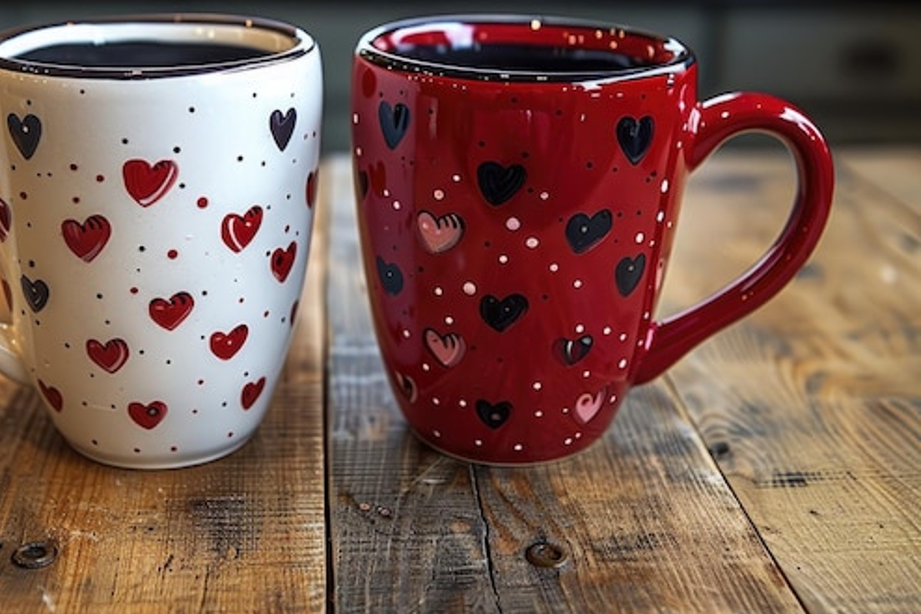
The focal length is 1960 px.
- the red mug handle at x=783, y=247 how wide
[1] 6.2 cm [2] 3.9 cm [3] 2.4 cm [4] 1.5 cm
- [2] 3.9 cm
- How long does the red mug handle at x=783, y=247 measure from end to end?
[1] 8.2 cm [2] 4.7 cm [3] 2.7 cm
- [1] 8.2 cm
